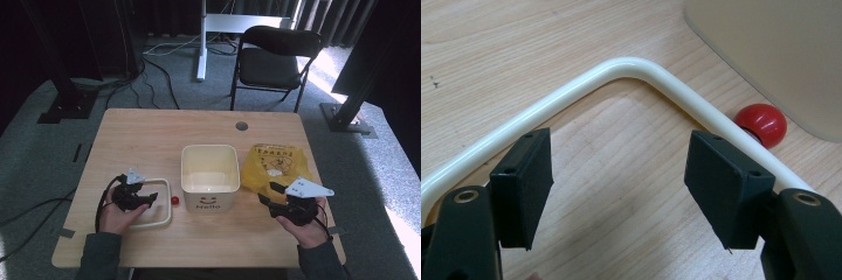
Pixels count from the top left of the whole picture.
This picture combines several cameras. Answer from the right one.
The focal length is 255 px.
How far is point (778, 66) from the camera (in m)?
0.143
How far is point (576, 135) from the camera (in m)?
0.145
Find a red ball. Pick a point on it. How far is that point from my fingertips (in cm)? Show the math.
Where the fingertips would meet: at (618, 157), depth ≈ 11.4 cm
Red ball: at (764, 124), depth ≈ 12.7 cm
Ahead = object depth - fingertip depth = 12.7 - 11.4 = 1.3 cm
Right of the fingertips ≈ 7.5 cm
Down from the fingertips ≈ -1.6 cm
Total distance = √(ahead² + right² + down²) = √(1.3² + 7.5² + (-1.6)²) = 7.8 cm
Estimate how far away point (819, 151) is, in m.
0.143
